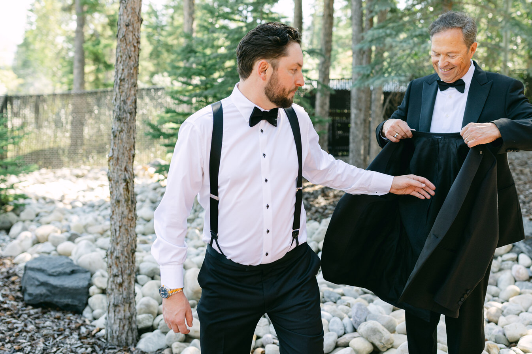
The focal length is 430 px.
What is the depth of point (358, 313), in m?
3.77
